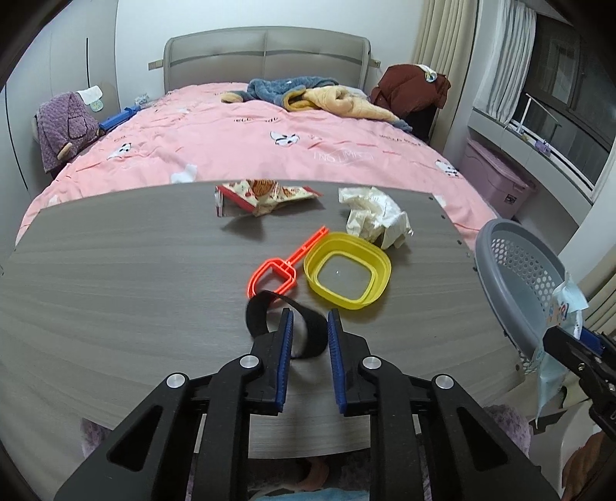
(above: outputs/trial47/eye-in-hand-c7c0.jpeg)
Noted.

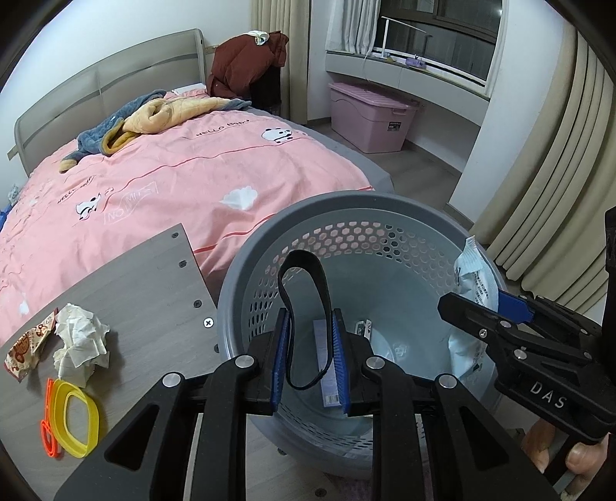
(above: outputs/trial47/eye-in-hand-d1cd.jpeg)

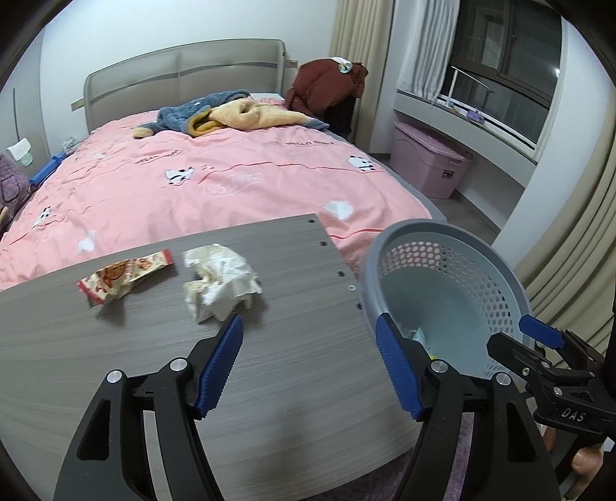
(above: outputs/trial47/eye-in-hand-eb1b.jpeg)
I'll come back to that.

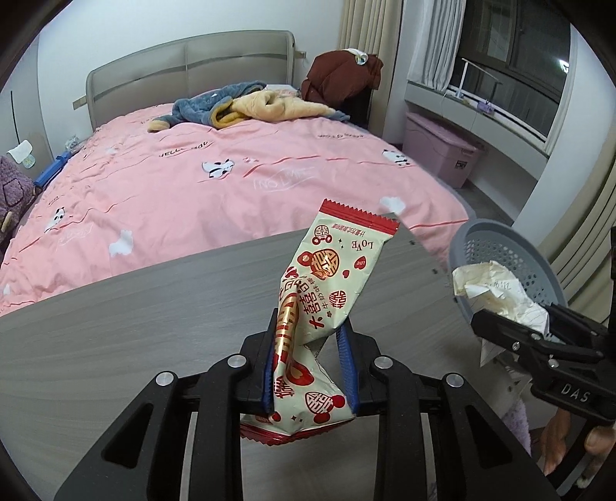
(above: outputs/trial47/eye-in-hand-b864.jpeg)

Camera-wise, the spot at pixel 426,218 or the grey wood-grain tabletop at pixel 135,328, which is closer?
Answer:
Weighing the spot at pixel 426,218 against the grey wood-grain tabletop at pixel 135,328 for camera distance, the nearer is the grey wood-grain tabletop at pixel 135,328.
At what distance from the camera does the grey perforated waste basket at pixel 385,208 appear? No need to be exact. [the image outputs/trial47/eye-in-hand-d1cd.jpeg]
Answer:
The photo places the grey perforated waste basket at pixel 385,208 at a depth of 251 mm.
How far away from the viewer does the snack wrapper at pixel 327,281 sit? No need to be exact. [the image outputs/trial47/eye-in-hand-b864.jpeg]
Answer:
The depth of the snack wrapper at pixel 327,281 is 110 mm.
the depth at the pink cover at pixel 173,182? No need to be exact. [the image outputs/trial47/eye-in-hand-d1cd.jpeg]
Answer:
The distance between the lens and the pink cover at pixel 173,182 is 387 mm.
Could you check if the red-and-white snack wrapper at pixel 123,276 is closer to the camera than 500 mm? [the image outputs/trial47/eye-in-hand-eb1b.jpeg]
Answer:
Yes
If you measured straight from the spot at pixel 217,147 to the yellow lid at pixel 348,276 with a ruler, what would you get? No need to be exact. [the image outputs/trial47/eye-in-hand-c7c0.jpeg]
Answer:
The estimated distance from the yellow lid at pixel 348,276 to the spot at pixel 217,147 is 495 mm.
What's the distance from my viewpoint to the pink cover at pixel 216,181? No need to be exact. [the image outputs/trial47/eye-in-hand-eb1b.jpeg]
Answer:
The pink cover at pixel 216,181 sits 490 mm from the camera.
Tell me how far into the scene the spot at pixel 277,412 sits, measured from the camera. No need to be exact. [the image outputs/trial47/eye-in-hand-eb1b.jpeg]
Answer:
Measured from the camera, the spot at pixel 277,412 is 161 mm away.
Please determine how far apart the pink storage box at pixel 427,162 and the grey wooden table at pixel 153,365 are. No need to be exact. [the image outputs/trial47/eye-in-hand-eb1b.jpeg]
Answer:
Taking depth into account, the pink storage box at pixel 427,162 and the grey wooden table at pixel 153,365 are 1909 mm apart.
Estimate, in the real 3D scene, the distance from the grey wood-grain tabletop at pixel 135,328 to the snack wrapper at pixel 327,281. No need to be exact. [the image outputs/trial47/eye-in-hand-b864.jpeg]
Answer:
In the real scene, the grey wood-grain tabletop at pixel 135,328 and the snack wrapper at pixel 327,281 are separated by 207 mm, point to point.
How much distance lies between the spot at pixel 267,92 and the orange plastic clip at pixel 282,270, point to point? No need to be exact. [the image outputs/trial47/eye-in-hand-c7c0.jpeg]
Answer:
The 3D distance between the spot at pixel 267,92 and the orange plastic clip at pixel 282,270 comes to 1115 mm.
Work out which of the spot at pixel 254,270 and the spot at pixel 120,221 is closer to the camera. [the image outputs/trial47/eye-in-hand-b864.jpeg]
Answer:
Checking the spot at pixel 254,270 against the spot at pixel 120,221, the one with less depth is the spot at pixel 254,270.
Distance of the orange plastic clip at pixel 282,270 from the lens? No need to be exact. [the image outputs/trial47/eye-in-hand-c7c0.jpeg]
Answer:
The orange plastic clip at pixel 282,270 is at a depth of 195 mm.
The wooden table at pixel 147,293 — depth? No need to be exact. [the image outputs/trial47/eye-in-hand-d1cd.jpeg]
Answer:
Measured from the camera, the wooden table at pixel 147,293 is 188 mm away.
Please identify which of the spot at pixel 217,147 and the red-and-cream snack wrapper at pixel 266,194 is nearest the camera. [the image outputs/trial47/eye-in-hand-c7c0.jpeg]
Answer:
Checking the spot at pixel 217,147 against the red-and-cream snack wrapper at pixel 266,194, the one with less depth is the red-and-cream snack wrapper at pixel 266,194.
